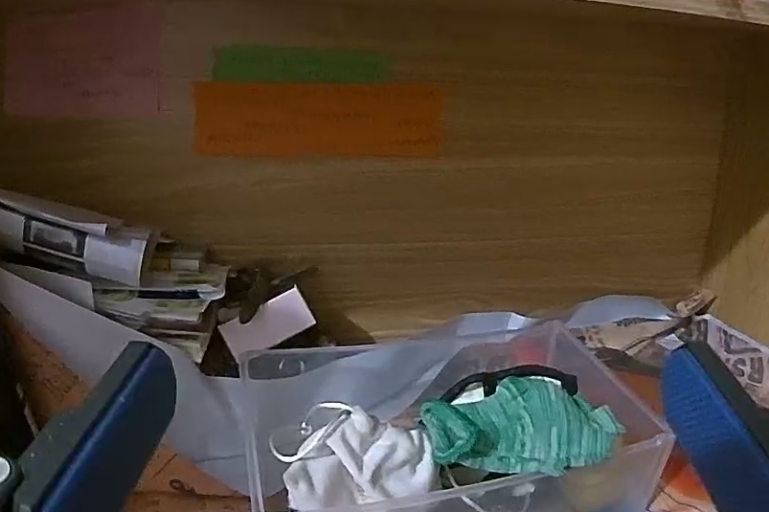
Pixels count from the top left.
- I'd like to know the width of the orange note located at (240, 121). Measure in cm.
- 6.0cm
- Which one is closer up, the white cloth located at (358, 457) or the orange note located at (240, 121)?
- the white cloth
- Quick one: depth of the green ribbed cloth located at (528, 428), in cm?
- 31.0cm
